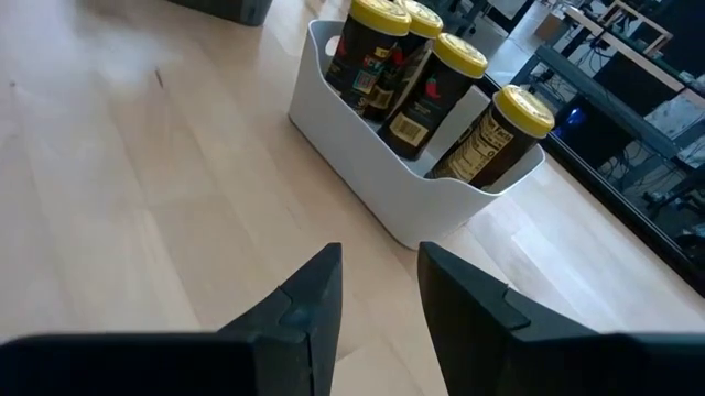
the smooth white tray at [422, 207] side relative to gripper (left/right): right
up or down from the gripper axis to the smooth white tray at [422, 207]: down
